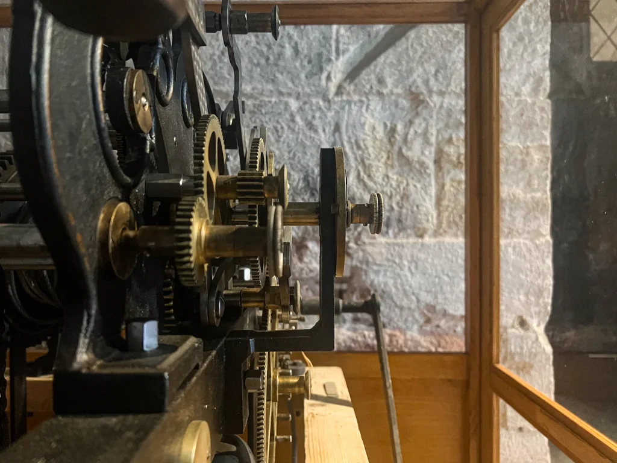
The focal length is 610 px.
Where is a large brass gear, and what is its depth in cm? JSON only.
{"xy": [253, 210], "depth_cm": 60.8}
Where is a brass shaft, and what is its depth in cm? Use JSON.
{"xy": [231, 241], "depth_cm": 51.0}
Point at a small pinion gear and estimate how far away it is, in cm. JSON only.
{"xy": [189, 240], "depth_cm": 49.6}
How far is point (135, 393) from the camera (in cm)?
45.2
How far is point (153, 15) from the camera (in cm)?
47.5
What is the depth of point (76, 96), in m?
0.456
